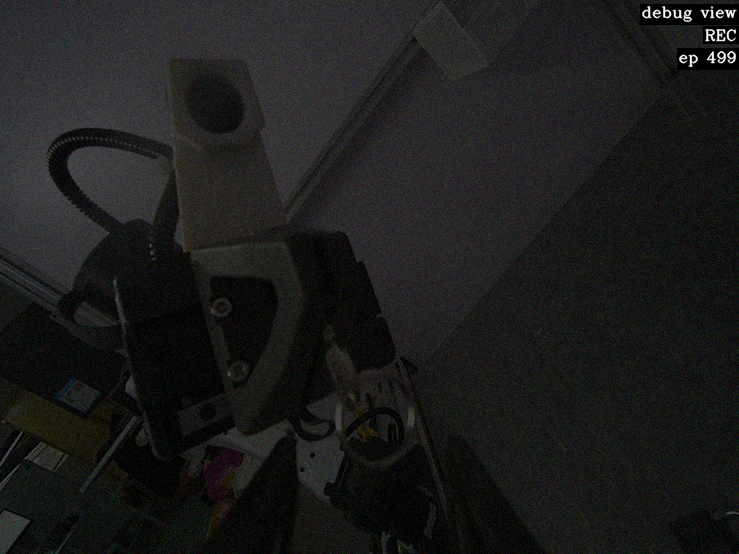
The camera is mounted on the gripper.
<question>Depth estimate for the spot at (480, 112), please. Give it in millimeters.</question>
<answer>610 millimeters.</answer>
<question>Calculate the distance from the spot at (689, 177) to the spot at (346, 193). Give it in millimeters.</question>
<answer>500 millimeters.</answer>
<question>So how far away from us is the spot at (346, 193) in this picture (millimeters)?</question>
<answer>630 millimeters.</answer>
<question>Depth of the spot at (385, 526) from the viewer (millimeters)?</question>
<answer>400 millimeters.</answer>
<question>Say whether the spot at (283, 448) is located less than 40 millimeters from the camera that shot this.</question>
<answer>No.</answer>
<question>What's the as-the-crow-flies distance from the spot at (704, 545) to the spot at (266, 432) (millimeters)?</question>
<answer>398 millimeters.</answer>
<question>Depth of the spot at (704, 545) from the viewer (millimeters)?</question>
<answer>256 millimeters.</answer>
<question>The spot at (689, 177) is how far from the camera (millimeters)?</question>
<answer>442 millimeters.</answer>
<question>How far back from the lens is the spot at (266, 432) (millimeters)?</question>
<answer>415 millimeters.</answer>
